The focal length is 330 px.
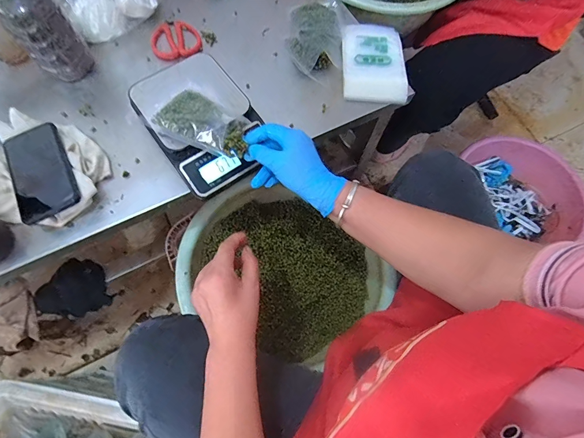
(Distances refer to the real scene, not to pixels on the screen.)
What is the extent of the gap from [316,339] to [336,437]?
14.21 inches

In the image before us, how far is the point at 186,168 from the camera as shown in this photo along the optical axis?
0.488m

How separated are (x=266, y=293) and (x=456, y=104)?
2.953 ft

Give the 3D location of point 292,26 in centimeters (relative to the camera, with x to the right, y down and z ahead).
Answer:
(0.1, -36.3, 62.1)

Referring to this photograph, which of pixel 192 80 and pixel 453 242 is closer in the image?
pixel 453 242

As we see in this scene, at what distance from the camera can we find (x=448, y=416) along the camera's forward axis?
208mm

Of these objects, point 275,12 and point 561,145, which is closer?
point 275,12

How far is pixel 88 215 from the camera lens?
0.491 meters

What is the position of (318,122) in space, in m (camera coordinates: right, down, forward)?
(0.046, -0.166, 0.567)

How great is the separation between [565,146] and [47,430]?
64.26 inches

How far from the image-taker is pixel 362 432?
0.240 m

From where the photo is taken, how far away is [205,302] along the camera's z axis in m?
0.375

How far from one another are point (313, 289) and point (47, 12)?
61.1 centimetres

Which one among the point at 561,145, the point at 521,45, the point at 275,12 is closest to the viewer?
the point at 275,12

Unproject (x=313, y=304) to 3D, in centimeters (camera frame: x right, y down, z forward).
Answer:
(4.1, 16.2, 62.3)

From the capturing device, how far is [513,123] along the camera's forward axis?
1.163 metres

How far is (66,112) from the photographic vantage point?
1.799ft

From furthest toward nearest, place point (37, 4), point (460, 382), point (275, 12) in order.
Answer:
point (275, 12) > point (37, 4) > point (460, 382)

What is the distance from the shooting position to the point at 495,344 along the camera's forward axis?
225 mm

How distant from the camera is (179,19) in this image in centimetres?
63.2

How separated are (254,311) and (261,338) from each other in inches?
9.04

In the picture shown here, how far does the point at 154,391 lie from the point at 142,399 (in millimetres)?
16

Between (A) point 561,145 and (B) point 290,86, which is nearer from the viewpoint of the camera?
(B) point 290,86
